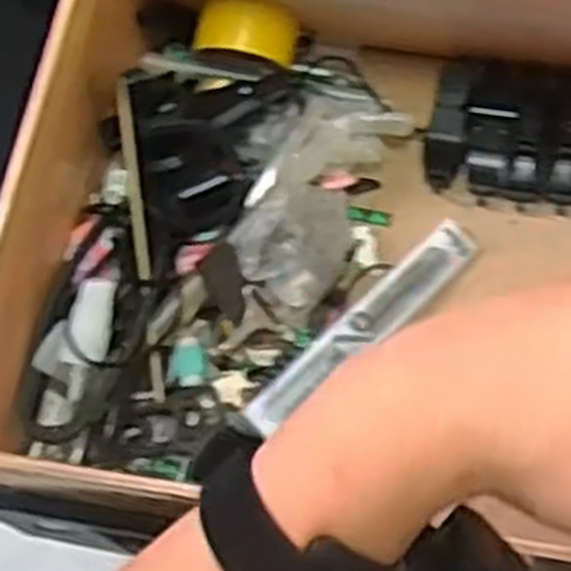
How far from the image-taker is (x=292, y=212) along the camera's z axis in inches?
21.00

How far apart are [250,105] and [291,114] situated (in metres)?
0.034

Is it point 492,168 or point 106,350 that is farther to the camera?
point 492,168

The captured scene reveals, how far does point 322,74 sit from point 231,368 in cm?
17.5

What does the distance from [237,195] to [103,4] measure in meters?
0.115

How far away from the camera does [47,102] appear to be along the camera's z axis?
0.489 m

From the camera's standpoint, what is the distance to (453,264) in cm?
53.6

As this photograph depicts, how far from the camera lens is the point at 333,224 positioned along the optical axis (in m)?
0.544

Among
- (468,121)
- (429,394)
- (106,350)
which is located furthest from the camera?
(468,121)

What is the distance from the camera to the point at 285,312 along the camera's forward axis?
530 millimetres

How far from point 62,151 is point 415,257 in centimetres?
18.2

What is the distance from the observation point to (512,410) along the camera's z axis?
11.22 inches

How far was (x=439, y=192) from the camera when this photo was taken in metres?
0.559

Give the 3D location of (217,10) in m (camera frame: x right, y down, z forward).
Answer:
(-0.037, -0.148, 0.565)

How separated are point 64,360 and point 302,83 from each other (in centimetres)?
19.3

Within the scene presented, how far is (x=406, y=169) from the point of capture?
0.574 meters

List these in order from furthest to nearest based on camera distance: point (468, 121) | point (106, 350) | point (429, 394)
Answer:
point (468, 121)
point (106, 350)
point (429, 394)

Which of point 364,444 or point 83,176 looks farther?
point 83,176

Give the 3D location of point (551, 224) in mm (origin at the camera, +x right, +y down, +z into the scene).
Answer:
(139, -31, 542)

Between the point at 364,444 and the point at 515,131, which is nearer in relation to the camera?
the point at 364,444

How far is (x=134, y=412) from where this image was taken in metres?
0.516

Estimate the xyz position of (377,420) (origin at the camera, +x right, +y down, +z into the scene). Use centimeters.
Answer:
(2.5, 3.7, 29.4)

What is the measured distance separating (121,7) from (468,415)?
1.127 ft
